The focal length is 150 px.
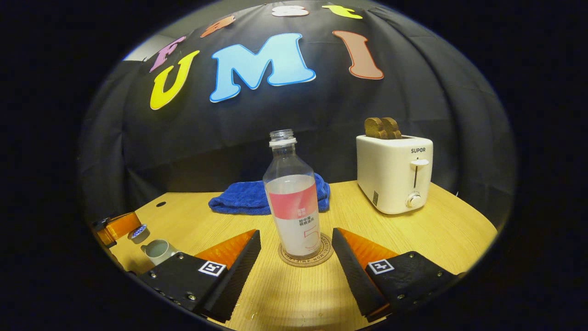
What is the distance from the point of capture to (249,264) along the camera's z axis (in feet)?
0.303

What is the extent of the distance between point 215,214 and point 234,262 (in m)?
0.316

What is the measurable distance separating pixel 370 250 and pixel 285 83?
468 millimetres

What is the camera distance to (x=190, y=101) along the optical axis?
37.9 centimetres

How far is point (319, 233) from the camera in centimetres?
16.6

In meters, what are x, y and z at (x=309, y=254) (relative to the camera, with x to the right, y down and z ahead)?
(0.020, 0.130, 0.164)

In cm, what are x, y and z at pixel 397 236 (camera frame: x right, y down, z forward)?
(16.8, 12.4, 17.2)

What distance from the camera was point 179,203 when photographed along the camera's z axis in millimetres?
408

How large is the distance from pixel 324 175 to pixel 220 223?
0.333 meters

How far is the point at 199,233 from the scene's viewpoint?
0.804 ft

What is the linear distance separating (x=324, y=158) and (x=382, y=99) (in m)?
0.311

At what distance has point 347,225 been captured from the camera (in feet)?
0.780

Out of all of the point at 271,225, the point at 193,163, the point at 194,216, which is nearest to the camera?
the point at 271,225

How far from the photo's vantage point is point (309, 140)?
1.363 feet

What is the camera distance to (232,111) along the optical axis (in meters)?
0.394

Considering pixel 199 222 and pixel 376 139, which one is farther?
pixel 199 222

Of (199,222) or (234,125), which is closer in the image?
(199,222)

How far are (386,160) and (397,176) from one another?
38 mm

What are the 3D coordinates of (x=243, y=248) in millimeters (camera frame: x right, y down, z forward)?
(-42, 73, 97)

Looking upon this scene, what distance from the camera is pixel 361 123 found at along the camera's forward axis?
0.396 metres

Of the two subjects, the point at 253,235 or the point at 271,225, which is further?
the point at 271,225

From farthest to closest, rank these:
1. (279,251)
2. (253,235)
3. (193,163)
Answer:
(193,163) > (279,251) > (253,235)

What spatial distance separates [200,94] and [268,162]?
0.381 m
